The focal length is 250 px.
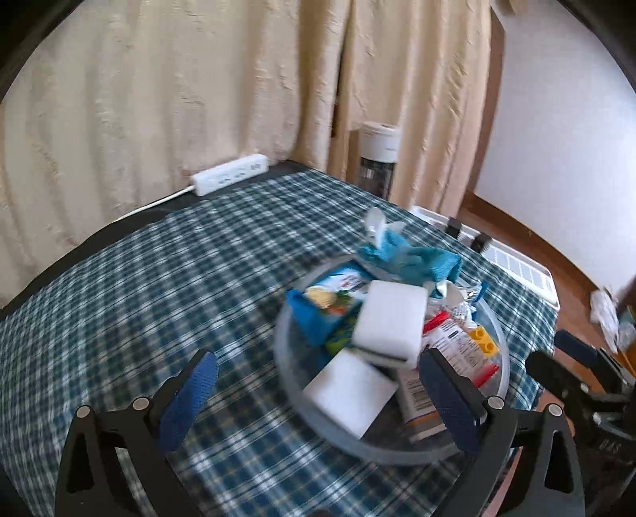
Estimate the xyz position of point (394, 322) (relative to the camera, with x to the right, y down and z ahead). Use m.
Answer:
(0.049, 0.029, 0.155)

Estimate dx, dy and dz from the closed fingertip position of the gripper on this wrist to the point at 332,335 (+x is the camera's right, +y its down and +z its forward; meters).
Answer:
(0.010, 0.010, 0.064)

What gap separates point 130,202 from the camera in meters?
0.381

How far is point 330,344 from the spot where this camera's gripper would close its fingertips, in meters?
0.060

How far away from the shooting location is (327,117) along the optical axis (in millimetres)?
494

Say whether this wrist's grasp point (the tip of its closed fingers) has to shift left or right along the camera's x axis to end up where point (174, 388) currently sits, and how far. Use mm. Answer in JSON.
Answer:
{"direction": "left", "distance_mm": 53}

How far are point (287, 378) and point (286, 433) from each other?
5.0 cm

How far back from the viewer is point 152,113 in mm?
300

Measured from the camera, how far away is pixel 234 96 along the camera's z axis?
0.388 metres

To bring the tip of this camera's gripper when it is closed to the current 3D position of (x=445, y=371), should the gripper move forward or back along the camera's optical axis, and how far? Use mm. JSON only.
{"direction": "back", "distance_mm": 45}

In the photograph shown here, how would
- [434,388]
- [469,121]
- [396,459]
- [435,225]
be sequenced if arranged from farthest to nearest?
[469,121] > [435,225] > [396,459] > [434,388]

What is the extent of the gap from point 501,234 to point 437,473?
2652 millimetres

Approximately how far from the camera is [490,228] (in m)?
2.045

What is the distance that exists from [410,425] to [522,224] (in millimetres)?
2720

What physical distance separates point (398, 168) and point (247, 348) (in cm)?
88.7

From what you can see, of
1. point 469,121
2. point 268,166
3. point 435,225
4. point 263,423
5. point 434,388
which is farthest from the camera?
point 469,121

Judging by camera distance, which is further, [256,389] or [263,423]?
[256,389]

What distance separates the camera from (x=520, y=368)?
19.6 centimetres

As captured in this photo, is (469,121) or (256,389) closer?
(256,389)

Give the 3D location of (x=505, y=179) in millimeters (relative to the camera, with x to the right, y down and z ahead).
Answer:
(1854, -1003, 1771)

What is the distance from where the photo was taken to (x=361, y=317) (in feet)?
0.529

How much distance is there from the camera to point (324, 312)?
0.665 ft

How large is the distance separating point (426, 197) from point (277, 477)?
1.190 metres

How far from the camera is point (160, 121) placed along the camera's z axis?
323 mm

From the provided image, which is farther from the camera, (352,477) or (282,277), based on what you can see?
(282,277)

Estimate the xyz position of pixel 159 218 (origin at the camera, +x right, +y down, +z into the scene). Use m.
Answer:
(-0.313, -0.119, 0.394)

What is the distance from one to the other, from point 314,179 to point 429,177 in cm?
72.4
